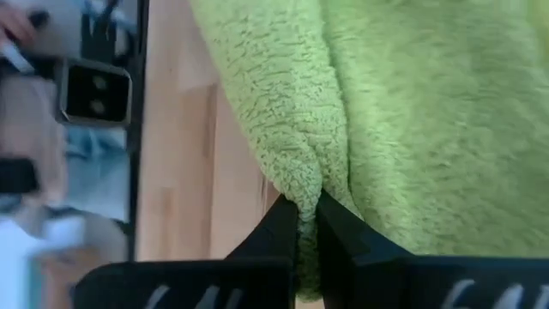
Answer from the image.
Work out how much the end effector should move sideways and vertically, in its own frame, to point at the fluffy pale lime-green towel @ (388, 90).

right 3.3 cm, up 4.2 cm

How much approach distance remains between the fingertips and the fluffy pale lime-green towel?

1.3 cm

